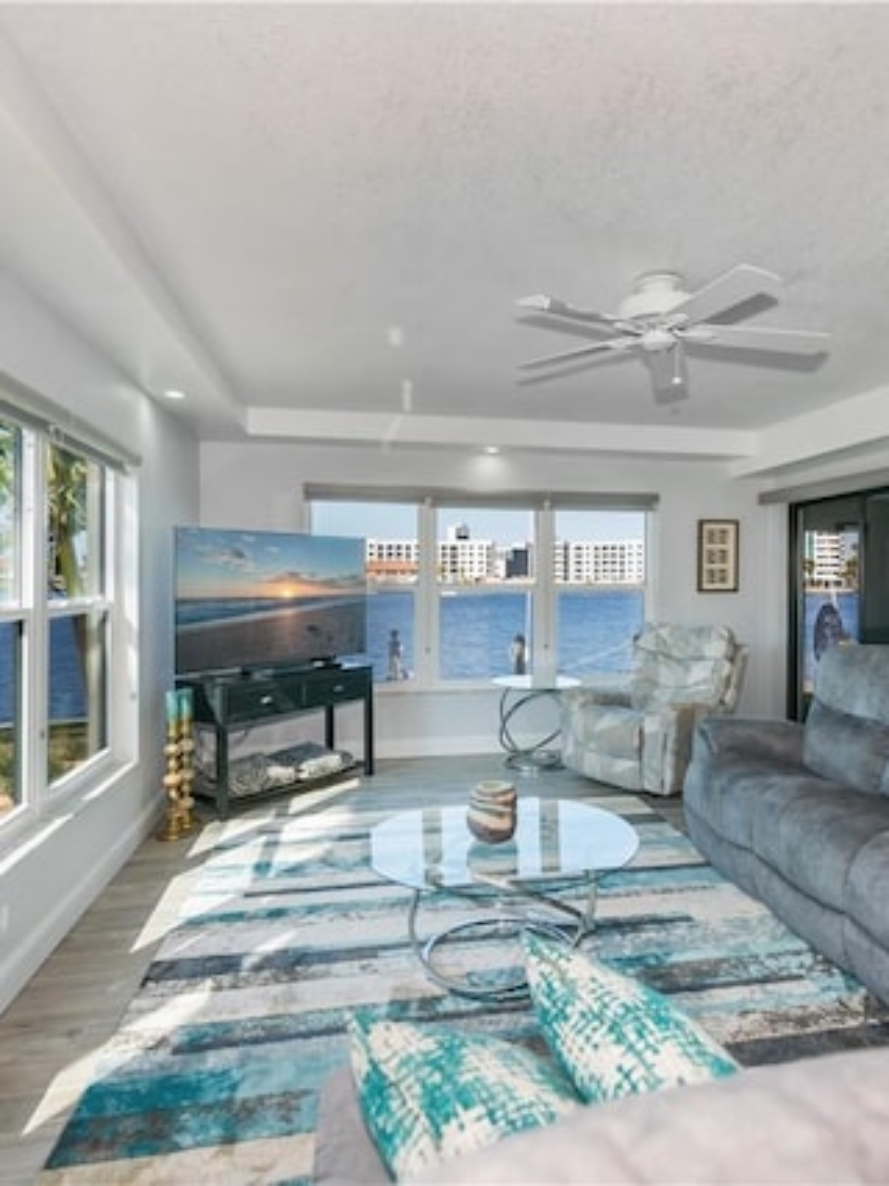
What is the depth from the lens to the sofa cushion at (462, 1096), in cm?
76.4
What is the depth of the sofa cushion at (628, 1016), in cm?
83.8
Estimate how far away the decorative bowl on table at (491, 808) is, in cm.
270.5
